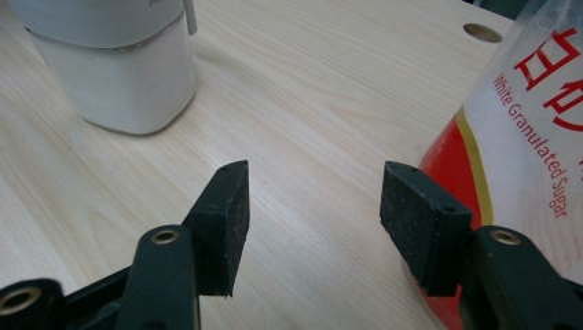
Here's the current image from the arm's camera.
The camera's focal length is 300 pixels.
Checking: how far is the point at (172, 63) from my camera right now (mm)? A rough figure will do. Reply in plain English. Answer: 190 millimetres, roughly.
Does the camera see the point at (343, 113) from a shorter distance than the point at (150, 176)? True or false? Answer: False
Between the point at (538, 79) and the point at (398, 257), what's closest to the camera? Reply in plain English. Answer: The point at (538, 79) is closer to the camera.
Where along the depth axis is the point at (337, 74), counting from the camera (mm)? A rough figure will do. Reply in plain English. Answer: 279 millimetres or so.
What's the z-distance of the point at (404, 32) from the camera (mm)? A rough figure will do. Reply in plain English. Answer: That's 352 millimetres.
how far the point at (343, 113) from the point at (404, 32)
(Unit: mm) A rough figure will do. Reply in plain English. Answer: approx 182 millimetres
